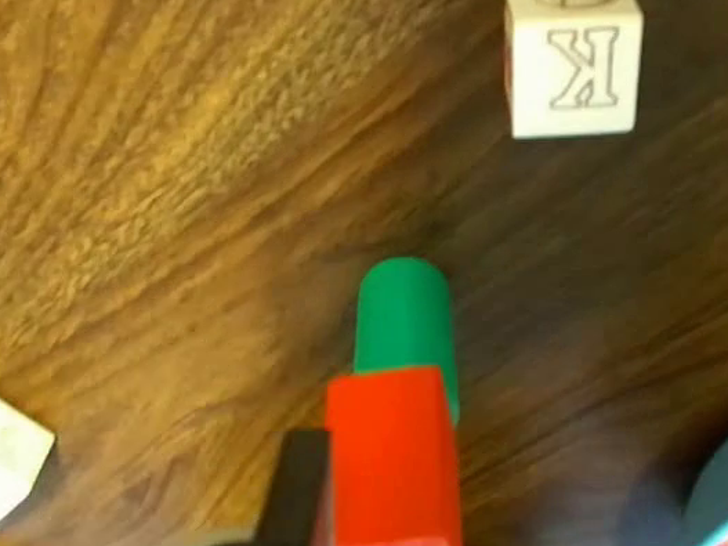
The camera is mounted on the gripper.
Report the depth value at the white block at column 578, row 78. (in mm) The distance between the lens and the white block at column 578, row 78 is 246 mm.
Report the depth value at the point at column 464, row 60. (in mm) The distance between the lens and the point at column 464, row 60 is 276 mm.
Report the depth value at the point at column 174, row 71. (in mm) The distance between the lens and the point at column 174, row 71 is 282 mm.
